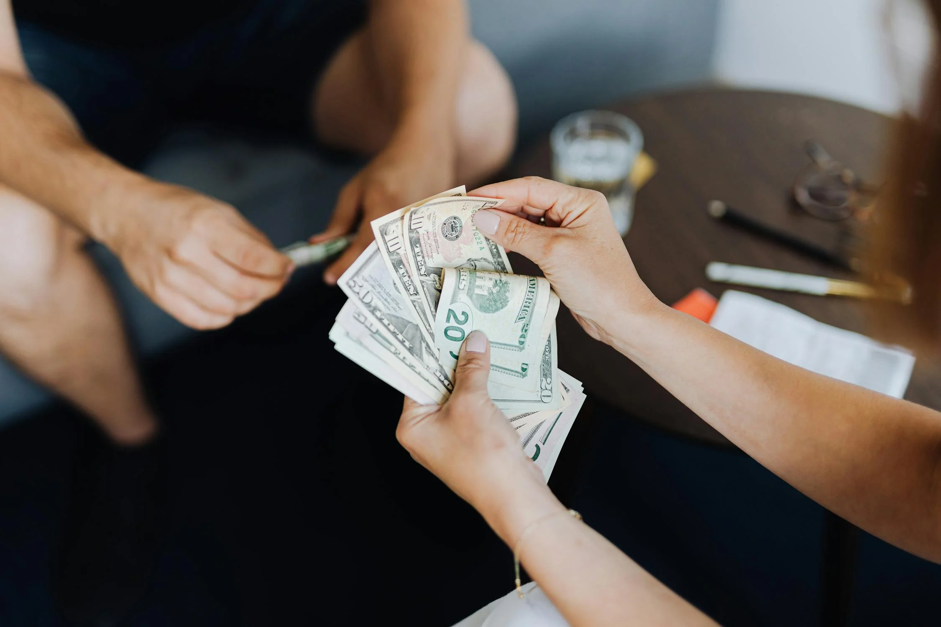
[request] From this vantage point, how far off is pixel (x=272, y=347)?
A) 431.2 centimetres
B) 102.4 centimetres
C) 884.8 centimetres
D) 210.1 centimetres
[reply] B)
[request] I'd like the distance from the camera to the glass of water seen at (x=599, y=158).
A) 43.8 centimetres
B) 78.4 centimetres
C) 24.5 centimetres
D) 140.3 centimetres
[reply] B)
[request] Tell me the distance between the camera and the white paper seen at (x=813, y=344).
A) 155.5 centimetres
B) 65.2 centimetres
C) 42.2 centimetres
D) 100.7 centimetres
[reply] B)
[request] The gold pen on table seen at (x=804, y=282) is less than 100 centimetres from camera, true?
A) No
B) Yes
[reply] B)
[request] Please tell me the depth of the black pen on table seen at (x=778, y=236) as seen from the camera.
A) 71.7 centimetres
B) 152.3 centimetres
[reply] A)
